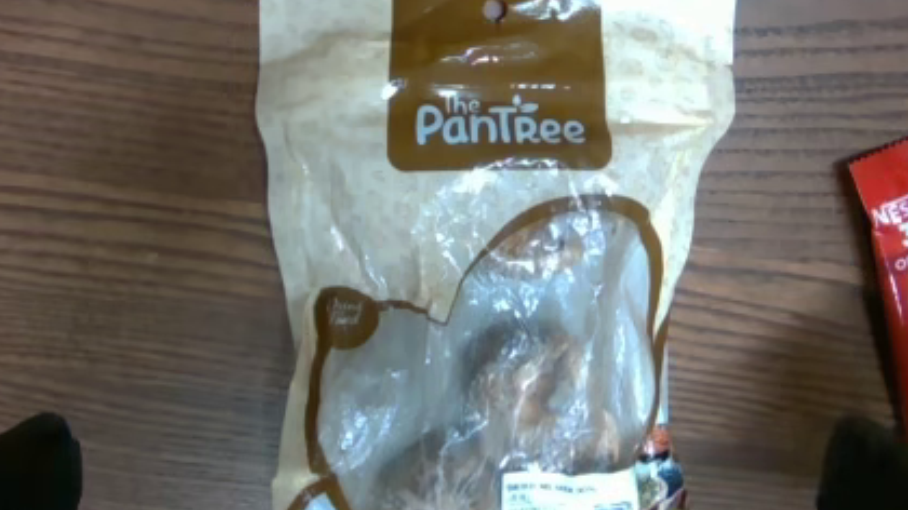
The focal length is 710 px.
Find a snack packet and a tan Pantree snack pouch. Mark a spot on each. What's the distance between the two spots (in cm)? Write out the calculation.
Snack packet: at (893, 171), depth ≈ 24.4 cm
Tan Pantree snack pouch: at (493, 115), depth ≈ 22.0 cm
Gap in the image plane ≈ 14.3 cm
Depth gap = 24.4 − 22.0 = 2.4 cm
Straight-line distance = √(gap in the image plane² + depth gap²) = √(14.3² + 2.4²) = 14.5 cm
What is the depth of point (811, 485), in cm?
8.8
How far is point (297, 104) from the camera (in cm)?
22.5
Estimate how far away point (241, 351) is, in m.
0.250
